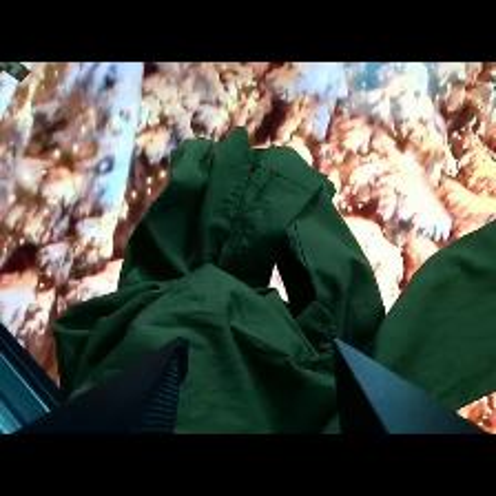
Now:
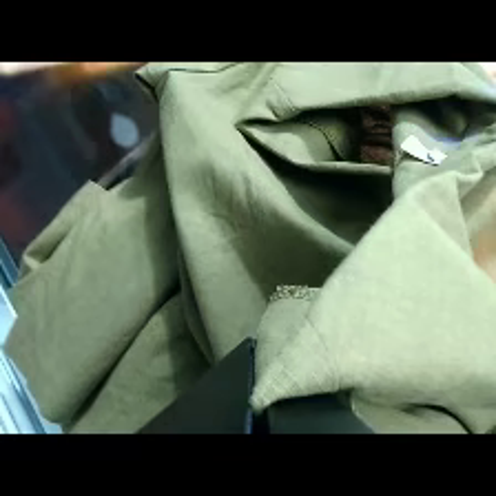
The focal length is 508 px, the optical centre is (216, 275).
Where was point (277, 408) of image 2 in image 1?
on the gripper
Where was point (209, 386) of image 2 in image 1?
on the gripper
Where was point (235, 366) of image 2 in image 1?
on the gripper
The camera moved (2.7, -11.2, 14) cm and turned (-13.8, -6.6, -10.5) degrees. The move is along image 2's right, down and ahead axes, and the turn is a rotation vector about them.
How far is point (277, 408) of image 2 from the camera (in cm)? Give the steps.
Same point in image 1: it moves with the camera, so can't triangulate
Depth by eye: about 11.7 cm
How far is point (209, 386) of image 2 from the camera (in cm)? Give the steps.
Same point in image 1: it moves with the camera, so can't triangulate
Depth by eye: about 12.5 cm
